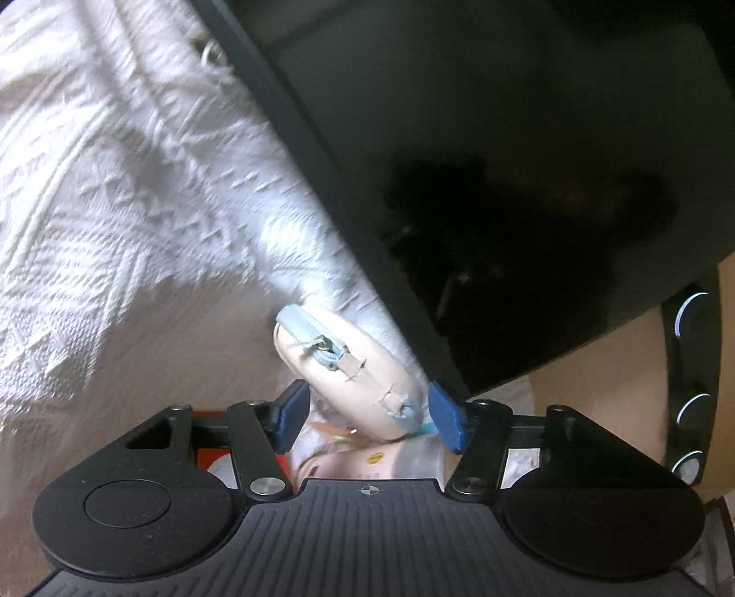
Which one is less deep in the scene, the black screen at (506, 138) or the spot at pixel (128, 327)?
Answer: spot at pixel (128, 327)
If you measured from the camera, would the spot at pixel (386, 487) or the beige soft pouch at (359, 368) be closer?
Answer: spot at pixel (386, 487)
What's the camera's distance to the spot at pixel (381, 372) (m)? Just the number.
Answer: 0.15
